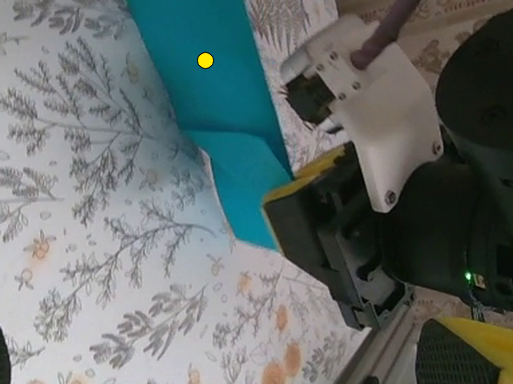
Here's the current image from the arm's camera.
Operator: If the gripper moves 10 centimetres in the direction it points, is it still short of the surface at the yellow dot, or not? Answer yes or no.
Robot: Yes
